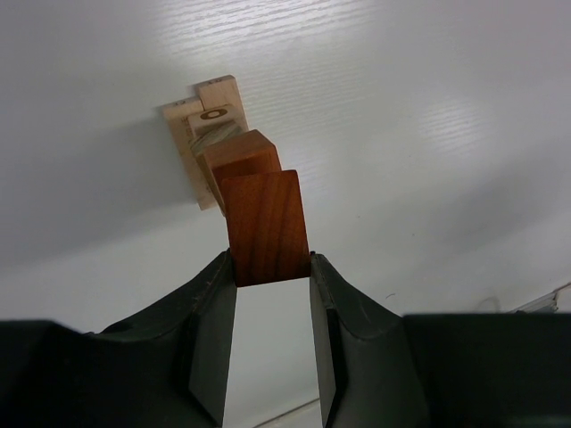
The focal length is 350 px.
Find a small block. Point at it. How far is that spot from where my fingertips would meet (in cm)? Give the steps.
Where the fingertips would meet: at (272, 258), depth ~ 14.9 cm
Small block: at (264, 209), depth ~ 14.0 cm
Forward = object depth - fingertip depth = 14.0 - 14.9 = -0.9 cm
Right of the fingertips ~ -0.3 cm
Down from the fingertips ~ -2.1 cm
Straight-line distance = sqrt(forward**2 + right**2 + down**2) = sqrt((-0.9)**2 + (-0.3)**2 + (-2.1)**2) = 2.3 cm
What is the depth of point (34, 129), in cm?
20.5
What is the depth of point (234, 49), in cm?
22.2
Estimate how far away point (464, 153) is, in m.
0.332
